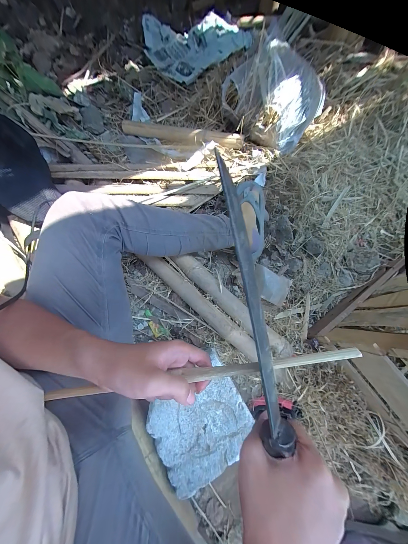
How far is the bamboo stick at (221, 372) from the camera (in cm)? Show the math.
Edge pixels: (45, 394), (361, 354)
Physical size ~ 38.6 cm
Size in pixels = sqrt((361 - 45)**2 + (394 - 354)**2) = 319 px
Focal length ~ 180 px
Depth = focal length * physical size / size in pixels = 180 * 38.6 / 319 = 21.8 cm
